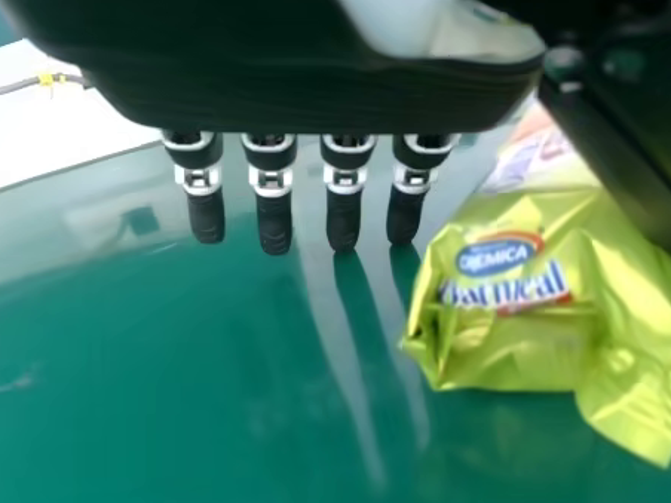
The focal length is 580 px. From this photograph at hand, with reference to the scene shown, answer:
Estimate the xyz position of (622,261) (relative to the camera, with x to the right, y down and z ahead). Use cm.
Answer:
(4.8, 0.2, 8.8)

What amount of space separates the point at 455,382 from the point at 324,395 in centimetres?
3.7

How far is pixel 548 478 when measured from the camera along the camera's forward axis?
10.8 cm

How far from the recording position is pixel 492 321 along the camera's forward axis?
109 millimetres

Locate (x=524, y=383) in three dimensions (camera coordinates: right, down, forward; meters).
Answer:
(0.041, 0.028, 0.117)

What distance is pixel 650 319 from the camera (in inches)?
3.29

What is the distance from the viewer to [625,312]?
0.284 ft

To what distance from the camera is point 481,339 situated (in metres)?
0.112

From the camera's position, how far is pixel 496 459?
115mm

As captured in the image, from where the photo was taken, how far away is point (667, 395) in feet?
0.270

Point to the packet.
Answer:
(508, 331)

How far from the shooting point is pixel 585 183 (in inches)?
4.00
